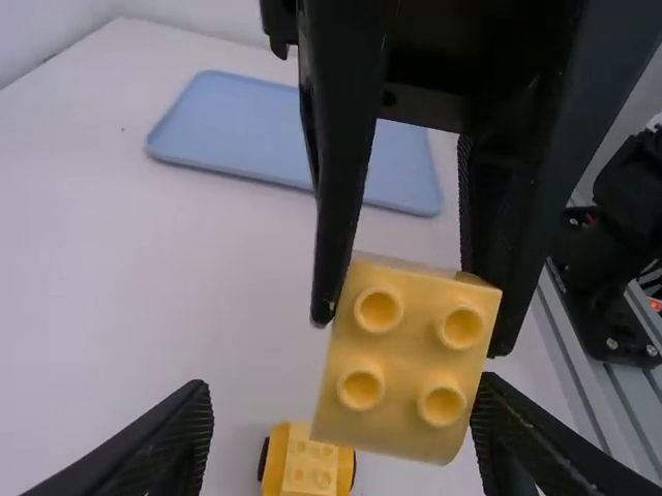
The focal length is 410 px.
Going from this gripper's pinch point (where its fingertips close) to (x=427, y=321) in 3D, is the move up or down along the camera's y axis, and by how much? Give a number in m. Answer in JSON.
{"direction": "up", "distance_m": 0.021}

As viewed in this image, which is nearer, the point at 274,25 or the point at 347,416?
the point at 347,416

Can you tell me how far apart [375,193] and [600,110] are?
0.445 m

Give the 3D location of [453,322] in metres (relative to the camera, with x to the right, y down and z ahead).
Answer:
(0.022, 0.014, 0.077)

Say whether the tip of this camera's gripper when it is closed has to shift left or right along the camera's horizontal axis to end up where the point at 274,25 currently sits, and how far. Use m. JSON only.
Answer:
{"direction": "left", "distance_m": 0.020}

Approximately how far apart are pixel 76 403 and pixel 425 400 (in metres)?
0.285

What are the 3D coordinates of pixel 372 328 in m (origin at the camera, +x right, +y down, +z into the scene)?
(0.006, 0.014, 0.076)

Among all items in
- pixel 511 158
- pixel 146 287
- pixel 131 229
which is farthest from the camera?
pixel 131 229

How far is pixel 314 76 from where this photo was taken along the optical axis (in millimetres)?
73

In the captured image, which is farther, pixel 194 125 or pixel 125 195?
pixel 194 125

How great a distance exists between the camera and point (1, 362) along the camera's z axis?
0.280 m

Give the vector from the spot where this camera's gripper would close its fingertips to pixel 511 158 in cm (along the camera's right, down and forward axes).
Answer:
(4.8, -6.1, 1.9)

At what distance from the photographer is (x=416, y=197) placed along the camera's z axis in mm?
532

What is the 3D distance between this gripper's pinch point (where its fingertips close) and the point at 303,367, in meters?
0.246

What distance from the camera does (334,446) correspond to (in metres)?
0.251

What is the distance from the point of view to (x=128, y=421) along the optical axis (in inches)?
10.70

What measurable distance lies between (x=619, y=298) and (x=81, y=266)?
20.48 inches

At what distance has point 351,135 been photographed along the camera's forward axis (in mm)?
74

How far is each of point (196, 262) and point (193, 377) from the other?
11.8 centimetres

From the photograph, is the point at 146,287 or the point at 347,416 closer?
the point at 347,416

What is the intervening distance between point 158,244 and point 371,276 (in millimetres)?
360

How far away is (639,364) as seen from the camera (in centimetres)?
37.3

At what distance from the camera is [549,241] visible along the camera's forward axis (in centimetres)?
7.8

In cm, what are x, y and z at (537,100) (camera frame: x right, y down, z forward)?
(4.2, -3.2, 8.4)

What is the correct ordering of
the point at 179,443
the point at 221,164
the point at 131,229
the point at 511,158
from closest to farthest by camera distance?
the point at 179,443
the point at 511,158
the point at 131,229
the point at 221,164

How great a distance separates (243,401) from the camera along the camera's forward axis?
300 mm

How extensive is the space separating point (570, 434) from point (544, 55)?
7.6cm
